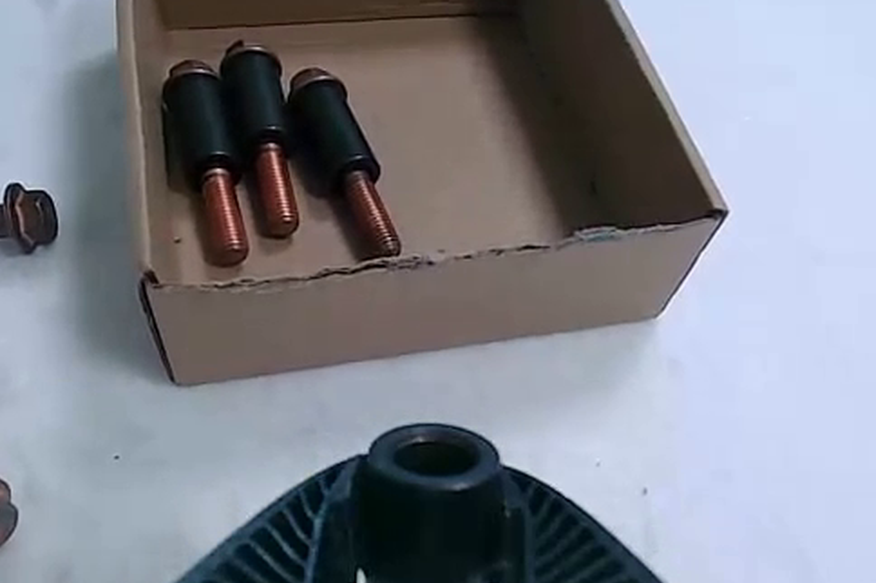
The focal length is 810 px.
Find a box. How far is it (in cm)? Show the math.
Position in the image: (413, 310)
Endpoints: (125, 154), (673, 108)
Size in pixels = √((673 - 125)² + (154 - 108)²) = 550 px
Real size ≈ 15.0 cm
Distance = focal length · real size / size in pixels = 810 · 15.0 / 550 = 22.1 cm
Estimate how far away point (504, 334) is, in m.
0.24
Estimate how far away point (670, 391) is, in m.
0.25
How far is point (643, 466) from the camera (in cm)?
23.2
